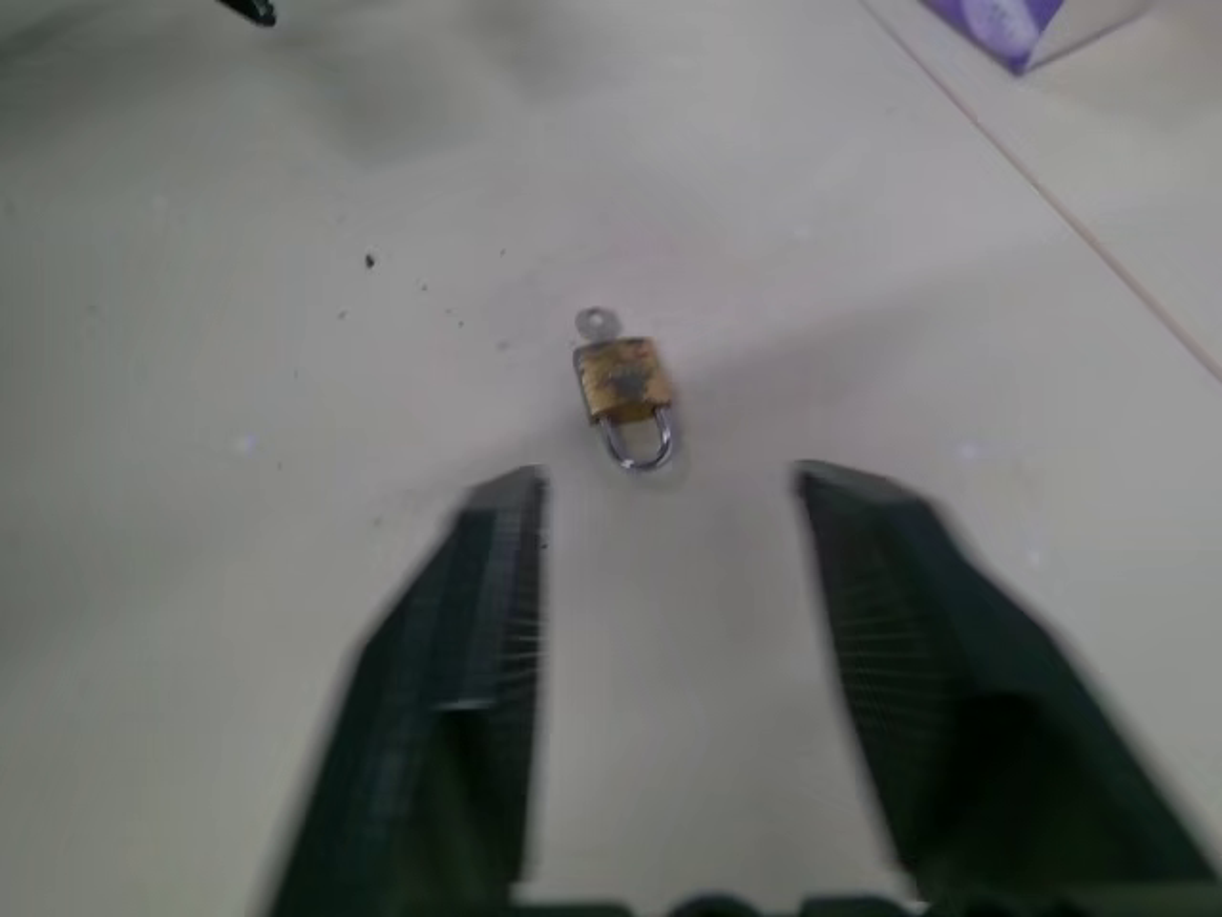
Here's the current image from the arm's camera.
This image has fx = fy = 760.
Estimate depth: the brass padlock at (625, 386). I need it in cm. 21.6
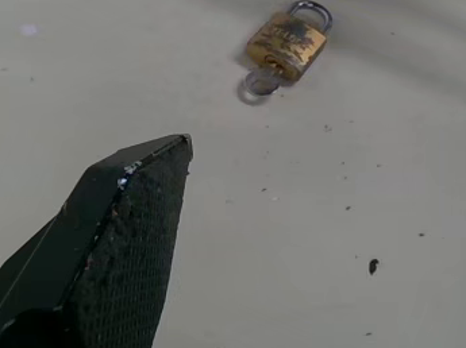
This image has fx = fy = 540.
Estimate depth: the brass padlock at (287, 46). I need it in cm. 19.6
